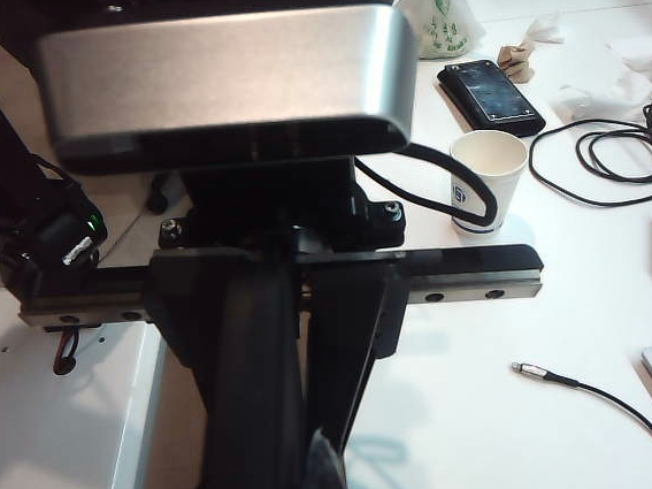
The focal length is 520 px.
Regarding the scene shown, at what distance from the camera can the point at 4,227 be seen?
15.73 inches

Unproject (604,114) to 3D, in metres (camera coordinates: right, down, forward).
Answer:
(0.367, -0.171, 0.693)

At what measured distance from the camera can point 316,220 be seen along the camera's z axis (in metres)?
0.168

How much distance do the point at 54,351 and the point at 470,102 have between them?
576 millimetres

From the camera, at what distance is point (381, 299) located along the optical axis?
0.151 metres

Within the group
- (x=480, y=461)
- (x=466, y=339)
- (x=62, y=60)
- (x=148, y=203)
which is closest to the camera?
(x=62, y=60)

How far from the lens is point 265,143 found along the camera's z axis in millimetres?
97

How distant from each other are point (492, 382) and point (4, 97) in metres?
2.720

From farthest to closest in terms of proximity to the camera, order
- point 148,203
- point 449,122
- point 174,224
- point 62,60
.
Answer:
point 148,203, point 449,122, point 174,224, point 62,60

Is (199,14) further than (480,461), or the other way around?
(480,461)

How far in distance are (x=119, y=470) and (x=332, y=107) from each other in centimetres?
41.7

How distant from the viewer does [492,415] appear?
0.420 metres

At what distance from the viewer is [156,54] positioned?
0.303 ft

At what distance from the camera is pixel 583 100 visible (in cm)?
71.1

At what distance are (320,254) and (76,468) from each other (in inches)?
14.41

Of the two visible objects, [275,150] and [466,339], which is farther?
[466,339]

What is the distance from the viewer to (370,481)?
39.2 centimetres

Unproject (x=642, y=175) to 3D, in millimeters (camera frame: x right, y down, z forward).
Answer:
(365, -80, 608)

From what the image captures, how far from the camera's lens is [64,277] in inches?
7.02

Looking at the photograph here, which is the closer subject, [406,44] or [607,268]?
[406,44]

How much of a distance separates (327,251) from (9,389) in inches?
17.22

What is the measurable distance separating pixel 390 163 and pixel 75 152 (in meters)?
0.591

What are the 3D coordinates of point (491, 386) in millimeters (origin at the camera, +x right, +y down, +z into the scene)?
(138, 118, 438)
